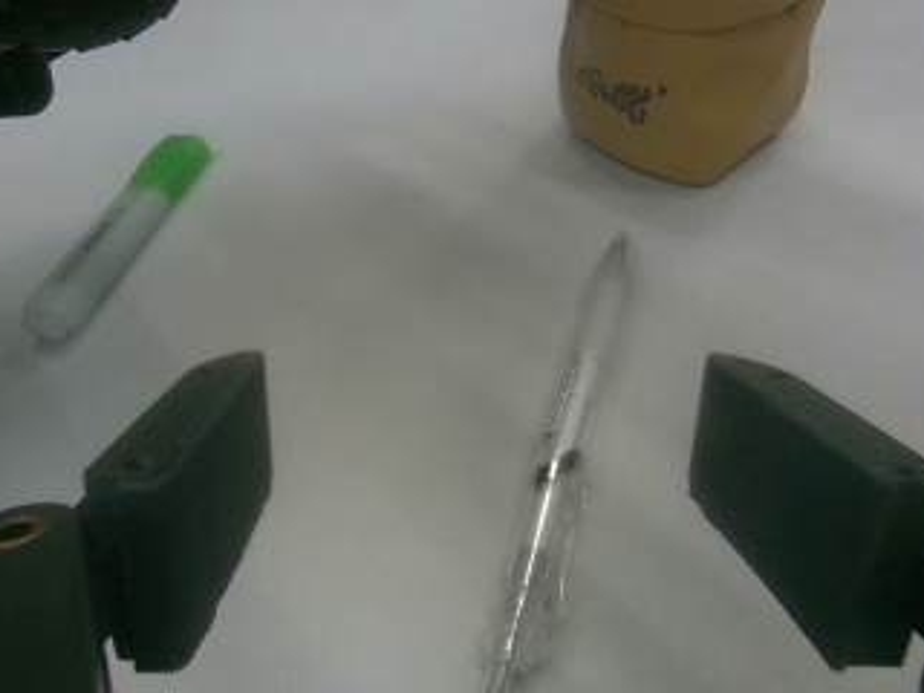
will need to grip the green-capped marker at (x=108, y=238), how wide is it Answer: 0.9 inches
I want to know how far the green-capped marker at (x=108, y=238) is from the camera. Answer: 10.5 inches
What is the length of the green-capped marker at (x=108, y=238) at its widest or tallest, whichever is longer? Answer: 4.8 inches
